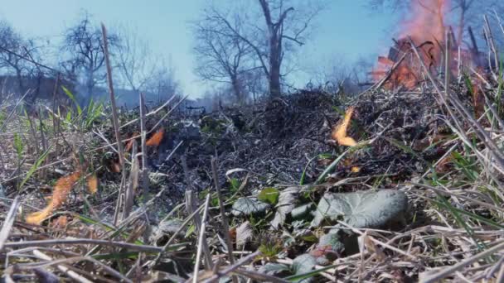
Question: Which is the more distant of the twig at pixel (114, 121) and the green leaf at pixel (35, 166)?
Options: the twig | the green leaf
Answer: the green leaf

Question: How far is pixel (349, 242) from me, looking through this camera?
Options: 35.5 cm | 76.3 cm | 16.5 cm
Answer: 76.3 cm

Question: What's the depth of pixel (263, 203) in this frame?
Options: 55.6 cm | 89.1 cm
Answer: 89.1 cm

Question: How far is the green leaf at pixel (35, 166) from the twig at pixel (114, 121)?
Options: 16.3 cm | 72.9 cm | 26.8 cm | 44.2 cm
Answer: 26.8 cm

